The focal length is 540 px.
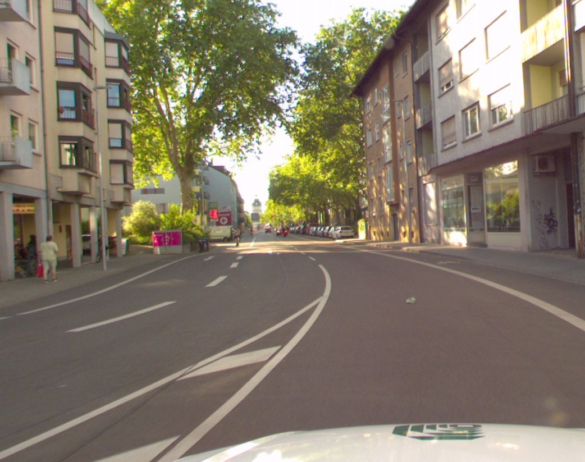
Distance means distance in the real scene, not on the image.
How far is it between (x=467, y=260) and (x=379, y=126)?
25.2 metres

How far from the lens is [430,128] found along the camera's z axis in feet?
103

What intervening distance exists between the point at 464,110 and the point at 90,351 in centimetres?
2090

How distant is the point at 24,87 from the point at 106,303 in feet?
46.0

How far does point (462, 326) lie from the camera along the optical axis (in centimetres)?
696

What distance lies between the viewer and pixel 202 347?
23.1ft

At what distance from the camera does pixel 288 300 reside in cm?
1069

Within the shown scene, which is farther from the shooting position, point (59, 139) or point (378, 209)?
point (378, 209)

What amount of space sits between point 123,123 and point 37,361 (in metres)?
34.2

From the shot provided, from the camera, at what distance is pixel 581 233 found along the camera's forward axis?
1472 centimetres

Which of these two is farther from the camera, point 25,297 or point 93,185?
point 93,185

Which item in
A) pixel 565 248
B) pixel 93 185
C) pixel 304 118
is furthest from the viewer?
pixel 304 118

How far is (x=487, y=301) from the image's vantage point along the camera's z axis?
891 cm

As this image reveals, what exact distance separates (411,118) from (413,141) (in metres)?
1.45

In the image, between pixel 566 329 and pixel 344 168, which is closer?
pixel 566 329

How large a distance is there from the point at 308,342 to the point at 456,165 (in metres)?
19.9

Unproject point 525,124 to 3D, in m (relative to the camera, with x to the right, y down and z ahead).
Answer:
(8.22, -3.73, 17.87)

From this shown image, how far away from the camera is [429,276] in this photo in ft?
43.0

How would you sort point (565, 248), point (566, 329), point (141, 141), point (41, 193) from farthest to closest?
1. point (141, 141)
2. point (41, 193)
3. point (565, 248)
4. point (566, 329)

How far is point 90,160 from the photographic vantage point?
1259 inches

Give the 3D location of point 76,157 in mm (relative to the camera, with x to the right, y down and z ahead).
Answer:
(-10880, -3915, 32874)

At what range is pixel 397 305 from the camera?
9.15m

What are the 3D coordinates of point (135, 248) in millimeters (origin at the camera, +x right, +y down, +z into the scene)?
(-11786, 1344, 48560)
